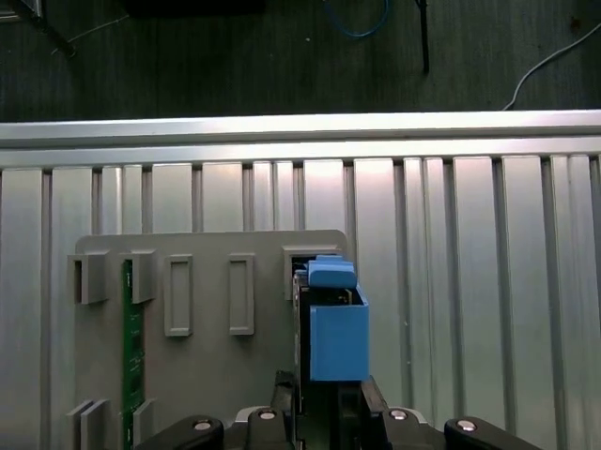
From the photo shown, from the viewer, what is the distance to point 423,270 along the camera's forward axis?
0.952ft

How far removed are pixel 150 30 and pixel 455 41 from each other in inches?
37.28

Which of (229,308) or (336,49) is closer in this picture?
(229,308)

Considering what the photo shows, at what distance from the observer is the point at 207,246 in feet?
0.915

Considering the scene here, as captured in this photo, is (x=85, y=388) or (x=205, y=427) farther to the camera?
(x=85, y=388)

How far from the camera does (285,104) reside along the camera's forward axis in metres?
1.124

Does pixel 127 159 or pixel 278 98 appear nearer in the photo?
pixel 127 159

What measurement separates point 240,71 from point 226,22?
16.5 centimetres

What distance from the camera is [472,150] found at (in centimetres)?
29.4

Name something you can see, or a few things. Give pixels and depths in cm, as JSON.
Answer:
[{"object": "disk", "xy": [335, 337], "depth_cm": 12.8}]

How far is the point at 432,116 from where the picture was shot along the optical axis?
0.965 feet

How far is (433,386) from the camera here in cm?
28.6

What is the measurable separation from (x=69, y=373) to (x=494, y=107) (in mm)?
1264

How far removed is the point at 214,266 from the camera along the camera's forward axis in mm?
278

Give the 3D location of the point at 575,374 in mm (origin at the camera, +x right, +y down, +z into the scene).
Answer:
(215, 114, 288)

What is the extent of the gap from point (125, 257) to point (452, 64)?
1199 mm

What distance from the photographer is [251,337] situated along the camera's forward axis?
0.276 meters

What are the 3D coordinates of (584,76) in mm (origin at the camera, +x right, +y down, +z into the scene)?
(896, -485, 1162)
